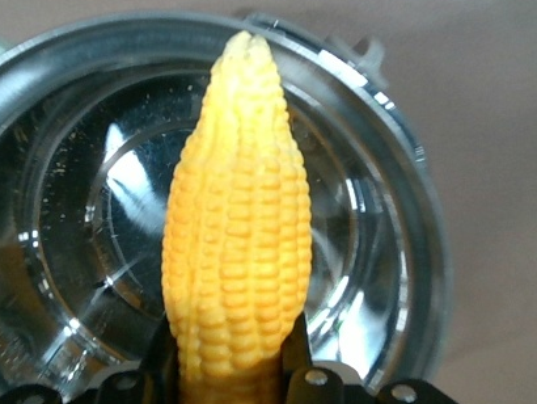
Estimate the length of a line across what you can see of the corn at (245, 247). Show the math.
Real size ≈ 4.1 cm
Endpoints: (163, 247), (309, 247)
Size in the image = 309 − 163 = 146 px
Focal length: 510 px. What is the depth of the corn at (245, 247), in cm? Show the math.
Distance from the camera = focal length × real size ÷ size in the image = 510 × 4.1 ÷ 146 = 14.3 cm
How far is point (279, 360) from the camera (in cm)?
13.4
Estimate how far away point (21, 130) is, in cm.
23.5
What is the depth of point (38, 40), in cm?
19.5
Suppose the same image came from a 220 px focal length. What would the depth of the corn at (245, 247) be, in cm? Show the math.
Distance from the camera = focal length × real size ÷ size in the image = 220 × 4.1 ÷ 146 = 6.2 cm
